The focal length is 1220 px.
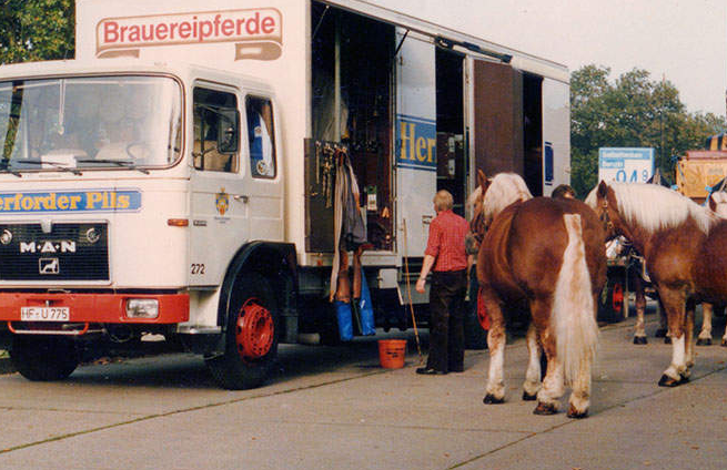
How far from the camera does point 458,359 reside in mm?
12844

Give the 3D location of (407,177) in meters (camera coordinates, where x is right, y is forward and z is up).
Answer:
(0.51, 14.01, 0.66)

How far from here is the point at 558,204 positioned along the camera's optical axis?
9.91 metres

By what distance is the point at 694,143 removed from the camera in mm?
66374

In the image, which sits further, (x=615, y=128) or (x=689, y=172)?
(x=615, y=128)

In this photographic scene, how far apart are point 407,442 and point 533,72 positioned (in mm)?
9843

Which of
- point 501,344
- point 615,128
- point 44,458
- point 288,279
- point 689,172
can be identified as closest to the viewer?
point 44,458

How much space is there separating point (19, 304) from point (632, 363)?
6.47 metres

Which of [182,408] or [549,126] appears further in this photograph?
[549,126]

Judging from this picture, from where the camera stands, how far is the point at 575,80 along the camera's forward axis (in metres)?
77.3

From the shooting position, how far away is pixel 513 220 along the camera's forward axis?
10.1 meters

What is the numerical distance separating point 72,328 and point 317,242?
256 centimetres

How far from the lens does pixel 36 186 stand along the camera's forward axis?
36.5ft

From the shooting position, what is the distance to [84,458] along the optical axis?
7989 millimetres

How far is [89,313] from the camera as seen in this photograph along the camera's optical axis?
35.5ft

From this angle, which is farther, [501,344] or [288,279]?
[288,279]

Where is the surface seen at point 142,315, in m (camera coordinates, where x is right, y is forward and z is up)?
(-1.91, 10.67, -0.69)

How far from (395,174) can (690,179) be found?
5981 millimetres

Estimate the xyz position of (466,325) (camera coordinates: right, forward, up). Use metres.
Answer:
(1.31, 15.48, -1.15)

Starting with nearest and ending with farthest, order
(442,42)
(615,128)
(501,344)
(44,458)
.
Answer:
1. (44,458)
2. (501,344)
3. (442,42)
4. (615,128)

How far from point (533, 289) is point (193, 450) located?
3.12 meters

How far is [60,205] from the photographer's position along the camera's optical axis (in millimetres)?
10991

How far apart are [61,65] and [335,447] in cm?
499
